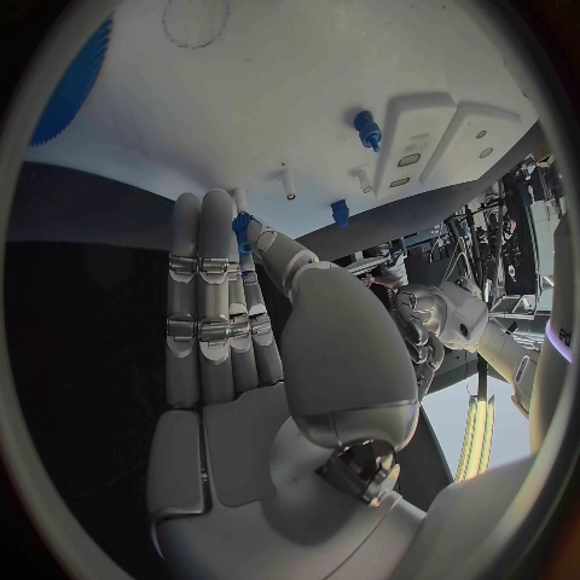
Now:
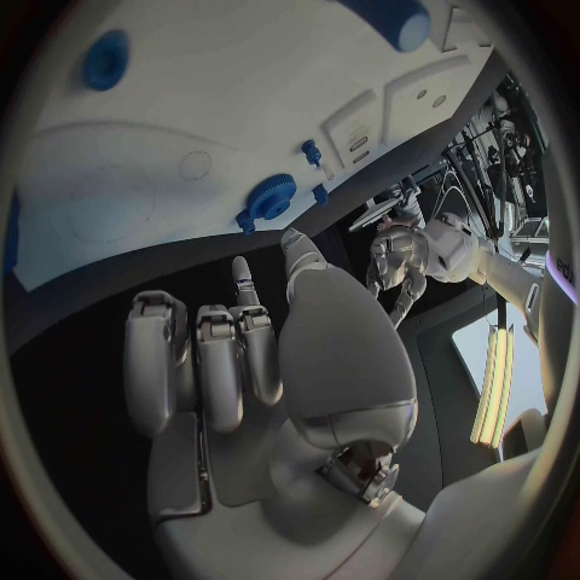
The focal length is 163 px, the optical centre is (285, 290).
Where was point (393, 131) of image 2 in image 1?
[439, 166]
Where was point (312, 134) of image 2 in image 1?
[375, 106]
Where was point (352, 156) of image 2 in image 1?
[394, 175]
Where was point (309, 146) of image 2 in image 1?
[366, 121]
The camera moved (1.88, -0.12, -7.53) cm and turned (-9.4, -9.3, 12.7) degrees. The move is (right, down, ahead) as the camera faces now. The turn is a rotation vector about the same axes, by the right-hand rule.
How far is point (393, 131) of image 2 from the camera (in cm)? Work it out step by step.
Same point in image 1: (439, 166)
Lens distortion: too large to triangulate
Depth by eye ≈ 13.8 cm
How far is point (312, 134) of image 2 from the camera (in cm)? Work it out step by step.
Same point in image 1: (375, 106)
Lens distortion: too large to triangulate
Depth by eye ≈ 11.7 cm
